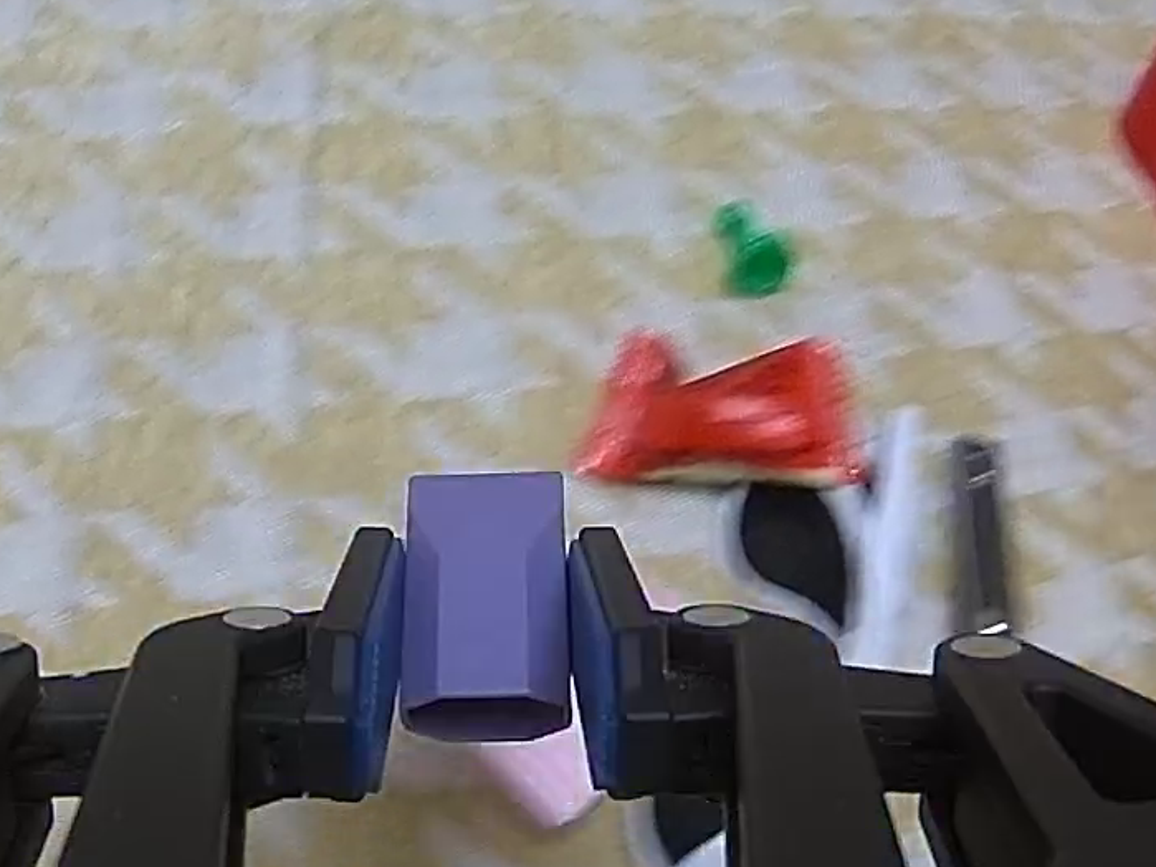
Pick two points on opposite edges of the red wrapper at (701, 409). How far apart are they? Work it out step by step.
Actual size ≈ 5.6 cm
Endpoints: (593, 407), (854, 412)
Apparent size = √((854 - 593)² + (412 - 407)²) = 261 px
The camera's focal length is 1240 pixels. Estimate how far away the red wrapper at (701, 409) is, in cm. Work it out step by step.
Distance = focal length · actual size / apparent size = 1240 · 5.6 / 261 = 26.6 cm
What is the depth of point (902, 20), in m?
0.38
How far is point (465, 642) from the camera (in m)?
0.15
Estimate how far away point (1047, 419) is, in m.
0.29
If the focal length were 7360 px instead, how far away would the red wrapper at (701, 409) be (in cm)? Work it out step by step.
Distance = focal length · actual size / apparent size = 7360 · 5.6 / 261 = 157.9 cm
